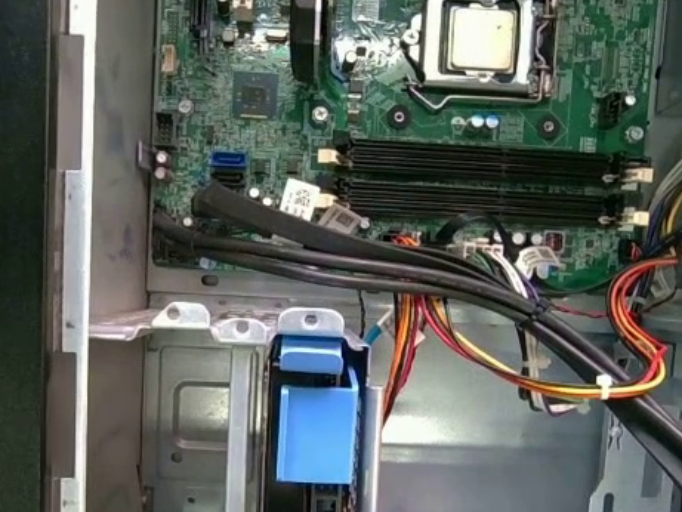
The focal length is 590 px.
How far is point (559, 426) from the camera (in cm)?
31.6
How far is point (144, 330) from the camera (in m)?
0.15
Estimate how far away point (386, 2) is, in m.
0.28
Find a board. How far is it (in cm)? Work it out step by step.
Location: (209, 92)
Edge pixels: (159, 93), (647, 93)
Apparent size = 647 - 159 = 488 px
Physical size: about 24.2 cm
Distance = focal length * physical size / apparent size = 590 * 24.2 / 488 = 29.3 cm
